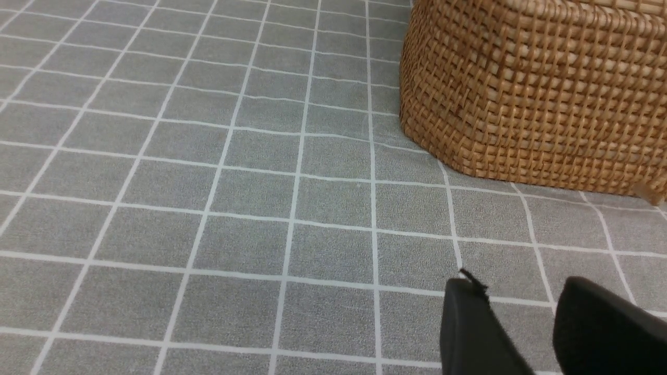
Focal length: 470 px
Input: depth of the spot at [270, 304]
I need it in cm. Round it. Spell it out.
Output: twenty-two centimetres
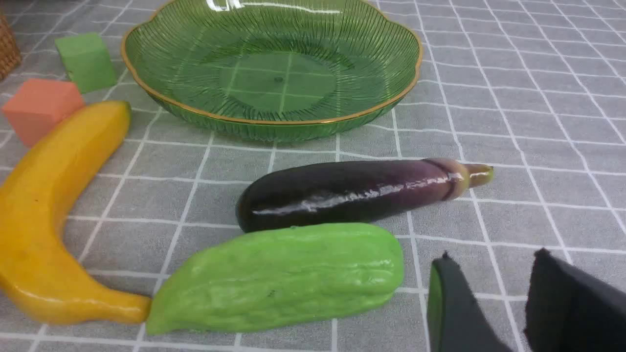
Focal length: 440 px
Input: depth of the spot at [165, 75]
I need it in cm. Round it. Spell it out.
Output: thirty-eight centimetres
